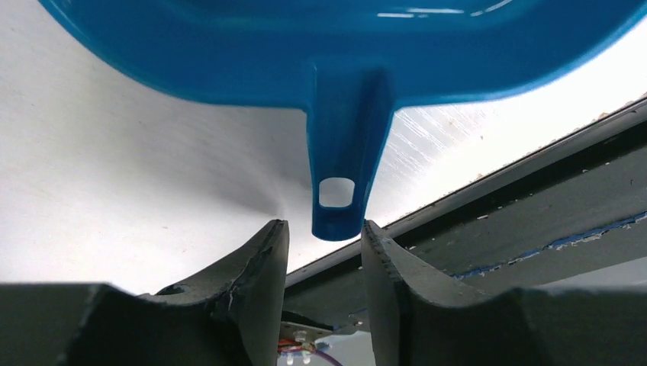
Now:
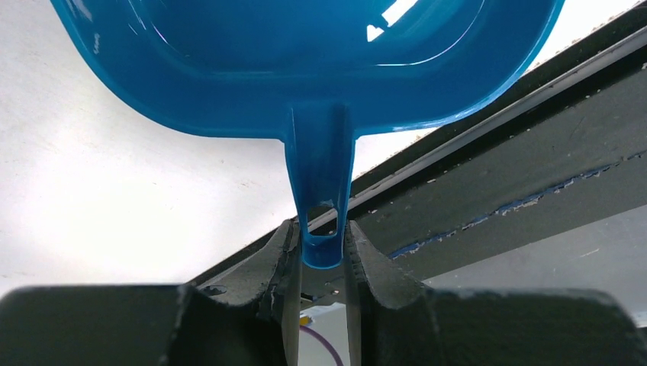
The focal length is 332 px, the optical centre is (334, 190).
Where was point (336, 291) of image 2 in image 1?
[360, 322]
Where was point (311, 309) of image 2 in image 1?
[330, 337]
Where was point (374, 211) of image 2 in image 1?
[412, 247]
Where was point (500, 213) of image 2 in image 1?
[554, 248]
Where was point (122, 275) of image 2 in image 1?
hidden
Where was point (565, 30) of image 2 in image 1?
out of view
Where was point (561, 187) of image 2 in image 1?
[632, 221]
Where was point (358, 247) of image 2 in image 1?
on the gripper
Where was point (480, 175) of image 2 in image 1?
[539, 211]
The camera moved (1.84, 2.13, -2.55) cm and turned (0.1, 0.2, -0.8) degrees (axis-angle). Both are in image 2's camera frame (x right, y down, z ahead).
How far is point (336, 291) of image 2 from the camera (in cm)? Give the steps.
In image 1: (360, 322)
Lens distortion: small
Without the rotation = (360, 322) rotated by (-0.1, -0.2, 0.8) degrees = (357, 323)
Parallax in y = 323 - 291 = 32 px
Pixels from centre = 323 - 190 = 133 px
Depth = (focal length * move down - pixels from centre * move ahead) / parallax = (332 * 2.13 - 133 * (-2.55)) / 32 = (707.16 - (-339.15)) / 32 = 1046.31 / 32 = 32.7 cm
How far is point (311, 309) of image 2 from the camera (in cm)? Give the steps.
In image 1: (330, 337)
Lens distortion: small
Without the rotation = (330, 337) rotated by (-0.1, -0.2, 0.8) degrees = (327, 338)
Parallax in y = 338 - 309 = 29 px
Pixels from centre = 338 - 190 = 148 px
Depth = (focal length * move down - pixels from centre * move ahead) / parallax = (332 * 2.13 - 148 * (-2.55)) / 29 = (707.16 - (-377.4)) / 29 = 1084.56 / 29 = 37.4 cm
